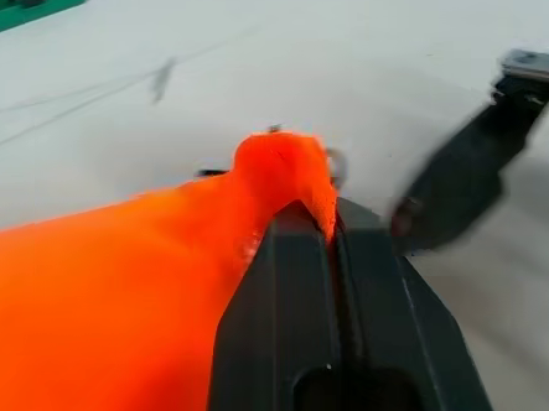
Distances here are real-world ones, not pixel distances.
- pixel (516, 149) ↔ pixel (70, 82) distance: 244 millimeters
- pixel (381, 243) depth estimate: 74 millimeters
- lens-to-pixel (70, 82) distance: 287 millimeters
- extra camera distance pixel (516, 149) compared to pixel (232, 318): 96 millimeters
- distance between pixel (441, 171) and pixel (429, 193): 10 millimeters
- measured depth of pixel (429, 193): 146 millimeters
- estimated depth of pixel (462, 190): 148 millimeters
